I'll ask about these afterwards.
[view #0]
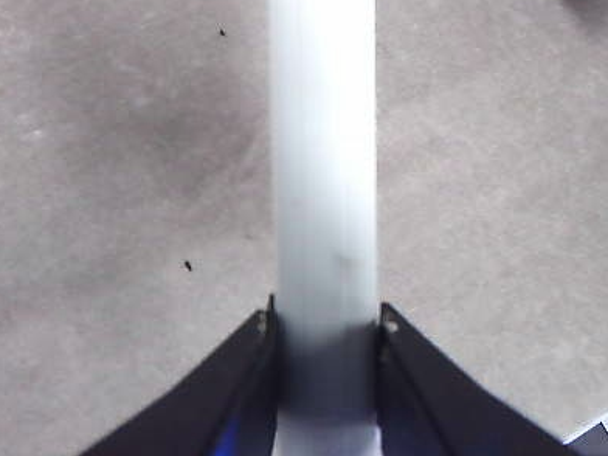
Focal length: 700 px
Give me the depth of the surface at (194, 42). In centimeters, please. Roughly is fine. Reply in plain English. Judging by eye, the surface at (194, 42) is 36 centimeters from the camera.
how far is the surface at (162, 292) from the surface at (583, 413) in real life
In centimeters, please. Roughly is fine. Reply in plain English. The estimated distance from the surface at (162, 292) to the surface at (583, 413) is 21 centimeters.
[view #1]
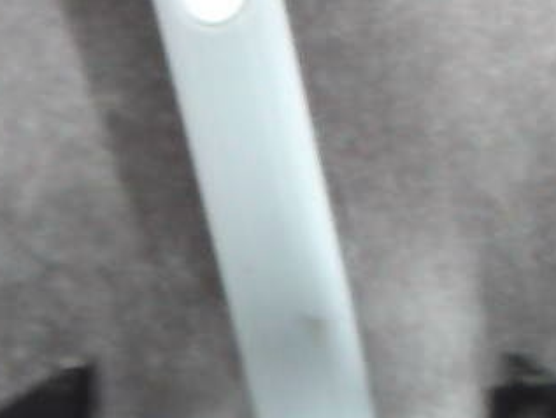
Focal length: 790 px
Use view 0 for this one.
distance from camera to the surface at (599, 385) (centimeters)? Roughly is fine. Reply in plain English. The depth of the surface at (599, 385) is 34 centimeters.
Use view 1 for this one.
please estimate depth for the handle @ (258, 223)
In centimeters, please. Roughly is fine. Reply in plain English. From where the picture was taken, the handle @ (258, 223) is about 12 centimeters away.
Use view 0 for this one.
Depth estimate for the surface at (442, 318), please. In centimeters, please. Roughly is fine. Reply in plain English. The camera is separated from the surface at (442, 318) by 34 centimeters.
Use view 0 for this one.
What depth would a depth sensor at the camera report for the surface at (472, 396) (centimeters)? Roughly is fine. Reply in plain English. The distance from the camera to the surface at (472, 396) is 9 centimeters.
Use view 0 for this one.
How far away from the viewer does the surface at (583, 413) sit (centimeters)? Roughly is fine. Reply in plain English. The camera is separated from the surface at (583, 413) by 34 centimeters.
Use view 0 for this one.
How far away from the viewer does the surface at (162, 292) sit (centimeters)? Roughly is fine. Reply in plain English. Seen from the camera, the surface at (162, 292) lies at a depth of 33 centimeters.
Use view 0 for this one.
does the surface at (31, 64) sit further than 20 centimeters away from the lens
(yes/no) yes
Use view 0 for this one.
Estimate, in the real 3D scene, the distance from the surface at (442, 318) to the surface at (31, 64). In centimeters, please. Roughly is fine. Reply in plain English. A straight line from the surface at (442, 318) to the surface at (31, 64) would be 24 centimeters long.
